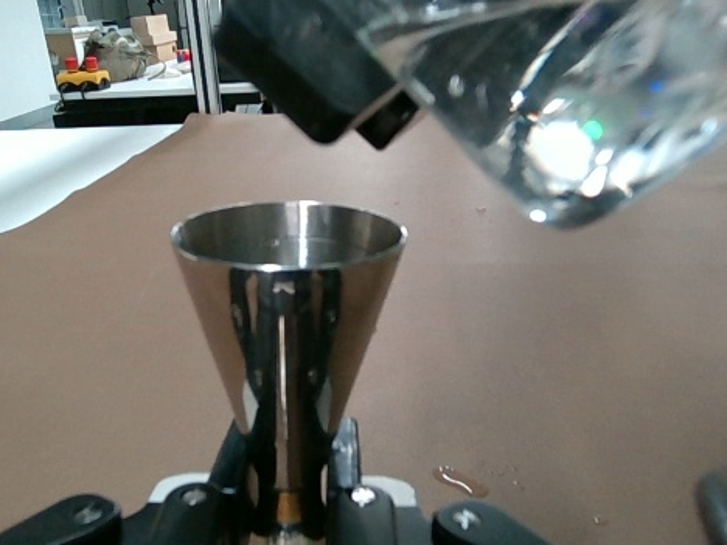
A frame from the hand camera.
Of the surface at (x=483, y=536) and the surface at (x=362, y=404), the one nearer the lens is the surface at (x=483, y=536).
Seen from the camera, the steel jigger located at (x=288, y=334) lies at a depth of 10.2 centimetres.
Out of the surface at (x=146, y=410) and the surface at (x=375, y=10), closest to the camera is the surface at (x=375, y=10).
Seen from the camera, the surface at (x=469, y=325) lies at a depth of 44.1 centimetres.
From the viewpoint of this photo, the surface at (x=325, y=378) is 11.0 centimetres away.
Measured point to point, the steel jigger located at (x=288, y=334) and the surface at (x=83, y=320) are 41.8 centimetres apart.
